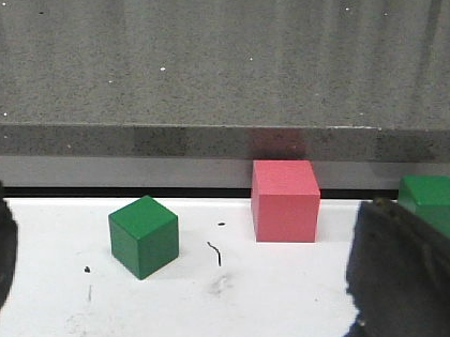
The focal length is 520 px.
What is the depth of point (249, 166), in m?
0.581
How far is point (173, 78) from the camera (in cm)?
66.0
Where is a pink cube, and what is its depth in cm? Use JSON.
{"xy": [286, 194], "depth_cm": 50.5}
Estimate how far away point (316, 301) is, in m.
0.465
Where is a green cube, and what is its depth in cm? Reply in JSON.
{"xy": [144, 228], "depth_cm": 47.7}
